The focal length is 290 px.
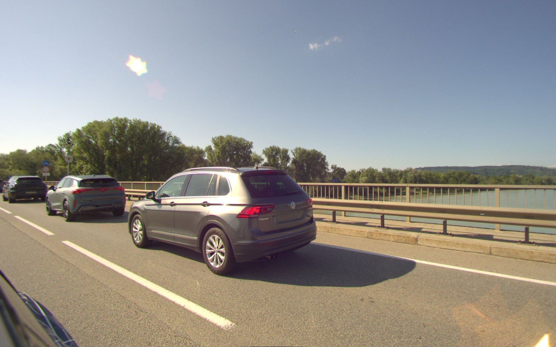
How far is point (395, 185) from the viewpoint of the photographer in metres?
7.88

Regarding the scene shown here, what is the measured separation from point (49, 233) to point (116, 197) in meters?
2.44

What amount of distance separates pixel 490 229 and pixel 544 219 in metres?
1.62

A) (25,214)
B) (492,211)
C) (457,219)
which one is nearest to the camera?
(492,211)

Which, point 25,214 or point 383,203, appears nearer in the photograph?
point 383,203

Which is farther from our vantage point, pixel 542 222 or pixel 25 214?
pixel 25 214

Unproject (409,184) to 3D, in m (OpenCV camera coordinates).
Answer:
(3.56, 0.31, 7.60)

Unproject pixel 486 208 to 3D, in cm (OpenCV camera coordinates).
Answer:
(394, 64, 535)

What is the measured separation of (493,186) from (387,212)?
2.40m

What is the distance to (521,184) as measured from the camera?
6.10 meters

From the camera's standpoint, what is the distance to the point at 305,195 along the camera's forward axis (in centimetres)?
441

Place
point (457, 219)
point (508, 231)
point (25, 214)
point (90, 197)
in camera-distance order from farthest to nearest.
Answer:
1. point (25, 214)
2. point (90, 197)
3. point (508, 231)
4. point (457, 219)

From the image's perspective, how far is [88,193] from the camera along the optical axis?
9545mm

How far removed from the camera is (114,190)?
10112 millimetres

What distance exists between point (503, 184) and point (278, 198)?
18.1 feet

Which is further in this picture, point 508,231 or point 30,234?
point 30,234

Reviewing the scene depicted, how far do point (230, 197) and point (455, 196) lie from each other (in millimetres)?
5653

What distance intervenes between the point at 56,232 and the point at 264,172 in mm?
7082

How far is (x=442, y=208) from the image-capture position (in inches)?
233

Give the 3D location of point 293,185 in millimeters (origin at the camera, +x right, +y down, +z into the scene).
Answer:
(304, 194, 4424)

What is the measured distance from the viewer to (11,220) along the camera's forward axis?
10798 mm

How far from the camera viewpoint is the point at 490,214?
5.37 meters

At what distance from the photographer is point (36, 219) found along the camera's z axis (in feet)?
35.2
